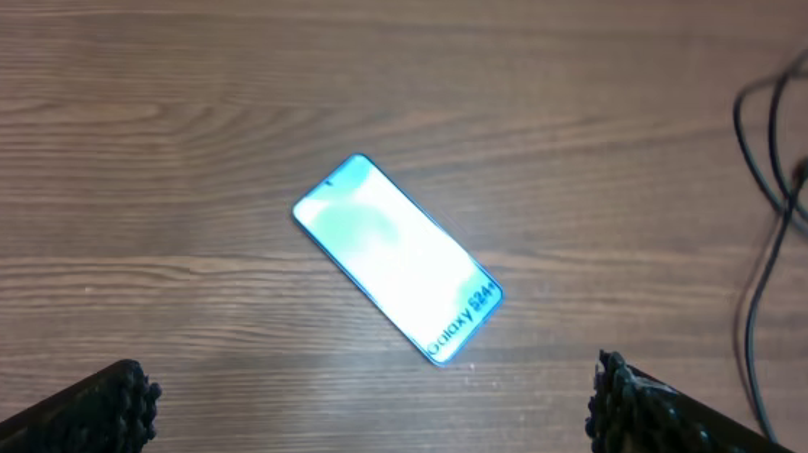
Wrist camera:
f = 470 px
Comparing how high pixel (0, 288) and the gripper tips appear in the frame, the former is higher.
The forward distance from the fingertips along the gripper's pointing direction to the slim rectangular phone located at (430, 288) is 0.214m.
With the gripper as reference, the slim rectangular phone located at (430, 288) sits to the right.
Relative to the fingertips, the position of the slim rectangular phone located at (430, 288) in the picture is higher.
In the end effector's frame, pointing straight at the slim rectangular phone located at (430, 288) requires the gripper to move down.
